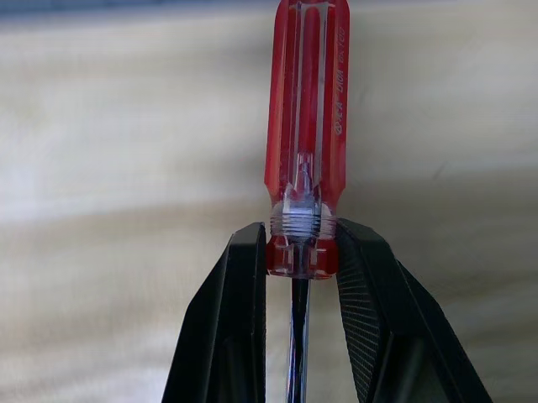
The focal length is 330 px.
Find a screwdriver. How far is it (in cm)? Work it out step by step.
Position in the image: (306, 125)
Opposite edges: (271, 200), (337, 202)
Size in pixels = sqrt((337 - 271)^2 + (202 - 200)^2) = 66 px
Physical size: about 1.9 cm
Depth = focal length * physical size / size in pixels = 330 * 1.9 / 66 = 9.5 cm
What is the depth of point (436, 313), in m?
0.06
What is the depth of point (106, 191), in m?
0.15
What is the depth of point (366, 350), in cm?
6.7
